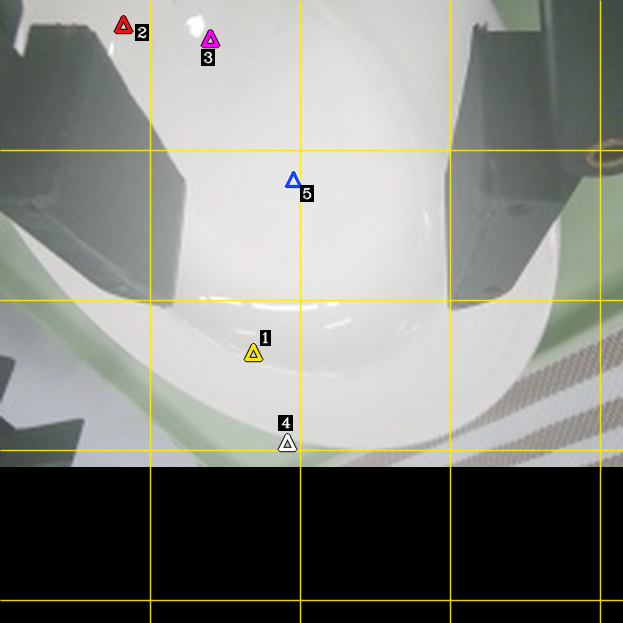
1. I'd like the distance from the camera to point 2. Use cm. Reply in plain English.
20.6 cm from the camera.
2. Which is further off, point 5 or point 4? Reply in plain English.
Point 4 is further.
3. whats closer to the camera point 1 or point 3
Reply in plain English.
Looks like point 3.
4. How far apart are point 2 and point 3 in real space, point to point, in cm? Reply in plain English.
Around 3.1 cm, point to point.
